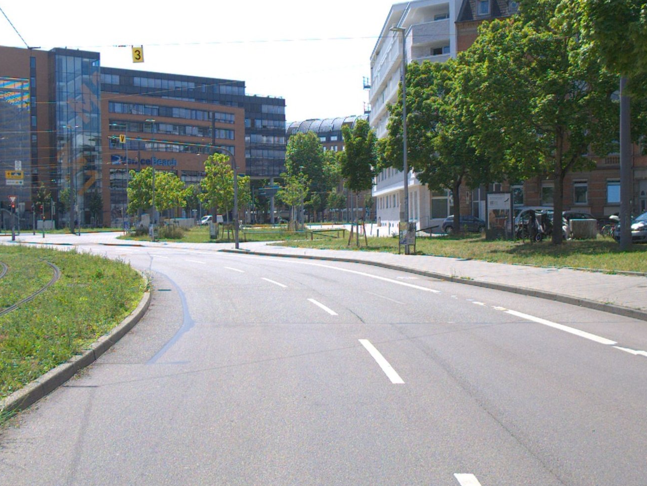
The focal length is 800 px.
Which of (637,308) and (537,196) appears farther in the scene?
(537,196)

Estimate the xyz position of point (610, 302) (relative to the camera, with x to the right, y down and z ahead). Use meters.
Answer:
(5.26, 1.03, 14.90)

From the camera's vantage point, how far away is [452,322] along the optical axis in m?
12.7

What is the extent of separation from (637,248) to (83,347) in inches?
830

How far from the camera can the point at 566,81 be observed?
2804 cm

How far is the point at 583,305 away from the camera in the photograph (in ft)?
51.5

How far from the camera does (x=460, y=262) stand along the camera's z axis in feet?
88.5

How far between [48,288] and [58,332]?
6.98 meters

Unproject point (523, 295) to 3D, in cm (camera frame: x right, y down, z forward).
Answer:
(440, 110, 1782)

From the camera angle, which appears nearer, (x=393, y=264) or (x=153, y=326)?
(x=153, y=326)

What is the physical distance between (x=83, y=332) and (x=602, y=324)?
787 centimetres

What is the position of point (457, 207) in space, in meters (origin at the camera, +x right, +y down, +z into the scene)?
(10.96, -2.78, 65.90)

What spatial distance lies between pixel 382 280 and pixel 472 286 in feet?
9.64

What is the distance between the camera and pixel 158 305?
14.8 m

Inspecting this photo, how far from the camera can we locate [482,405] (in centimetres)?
695

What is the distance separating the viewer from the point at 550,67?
1273 inches

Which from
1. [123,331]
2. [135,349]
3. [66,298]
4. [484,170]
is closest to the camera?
[135,349]

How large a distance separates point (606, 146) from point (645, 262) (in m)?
7.65

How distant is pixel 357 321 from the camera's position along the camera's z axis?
12.9m

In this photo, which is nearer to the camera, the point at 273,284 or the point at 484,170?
the point at 273,284

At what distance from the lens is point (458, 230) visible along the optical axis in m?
52.9

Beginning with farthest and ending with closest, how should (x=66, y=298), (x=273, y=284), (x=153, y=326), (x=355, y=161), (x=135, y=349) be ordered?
1. (x=355, y=161)
2. (x=273, y=284)
3. (x=66, y=298)
4. (x=153, y=326)
5. (x=135, y=349)

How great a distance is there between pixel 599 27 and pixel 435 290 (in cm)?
742
